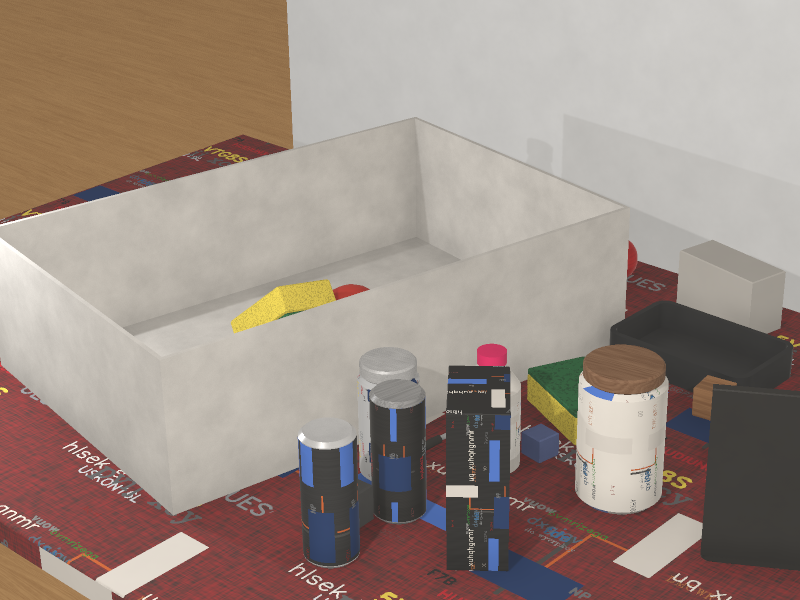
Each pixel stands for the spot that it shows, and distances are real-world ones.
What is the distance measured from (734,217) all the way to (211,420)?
2.842ft

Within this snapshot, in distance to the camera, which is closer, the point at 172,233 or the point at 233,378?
the point at 233,378

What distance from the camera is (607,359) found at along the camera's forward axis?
5.119 feet

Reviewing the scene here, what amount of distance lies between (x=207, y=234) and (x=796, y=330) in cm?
71.4

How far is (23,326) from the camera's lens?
179.3 centimetres

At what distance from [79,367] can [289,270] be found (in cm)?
45.3

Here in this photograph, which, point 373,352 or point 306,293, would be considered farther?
point 306,293

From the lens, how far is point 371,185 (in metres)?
2.122

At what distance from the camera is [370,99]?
2.538 m

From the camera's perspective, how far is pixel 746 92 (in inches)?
81.50

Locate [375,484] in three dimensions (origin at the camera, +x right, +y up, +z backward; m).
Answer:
(-0.023, -0.176, -1.565)

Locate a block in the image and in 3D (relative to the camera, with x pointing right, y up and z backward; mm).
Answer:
[540,443], at (142, -145, -1661)

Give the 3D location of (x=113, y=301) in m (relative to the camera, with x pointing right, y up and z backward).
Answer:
(-0.340, -0.002, -1.944)

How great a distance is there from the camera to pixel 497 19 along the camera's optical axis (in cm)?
231.0

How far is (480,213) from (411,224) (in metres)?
0.147

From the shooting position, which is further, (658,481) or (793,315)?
(793,315)

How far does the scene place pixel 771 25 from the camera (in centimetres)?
201.4

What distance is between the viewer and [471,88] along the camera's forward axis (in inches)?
93.96
